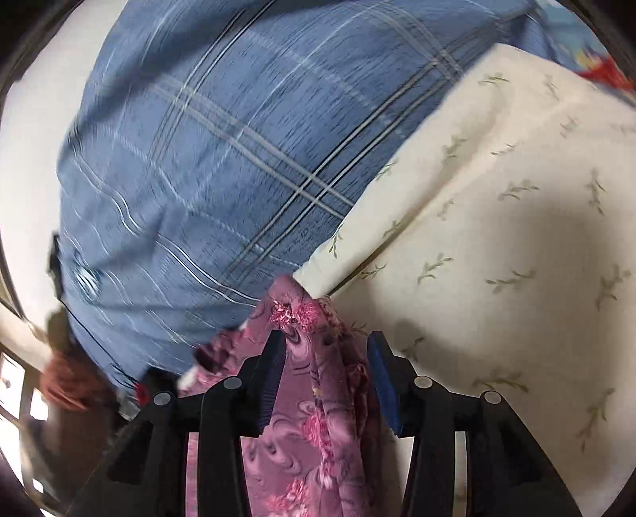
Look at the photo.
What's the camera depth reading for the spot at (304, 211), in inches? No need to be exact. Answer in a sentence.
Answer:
The depth of the spot at (304, 211) is 8 inches.
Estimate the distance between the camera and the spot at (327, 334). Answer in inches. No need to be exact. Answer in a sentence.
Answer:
The photo places the spot at (327, 334) at a depth of 5 inches.
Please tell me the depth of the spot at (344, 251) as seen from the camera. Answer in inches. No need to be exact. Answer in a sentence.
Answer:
The distance from the camera to the spot at (344, 251) comes out to 7 inches.
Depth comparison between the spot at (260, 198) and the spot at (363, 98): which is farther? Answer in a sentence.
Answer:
Between the spot at (260, 198) and the spot at (363, 98), the more distant from the lens is the spot at (260, 198).
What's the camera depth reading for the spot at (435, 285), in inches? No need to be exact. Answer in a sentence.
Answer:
The spot at (435, 285) appears at a camera distance of 5 inches.
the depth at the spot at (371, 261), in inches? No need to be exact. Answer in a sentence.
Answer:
The camera sees the spot at (371, 261) at a depth of 7 inches.
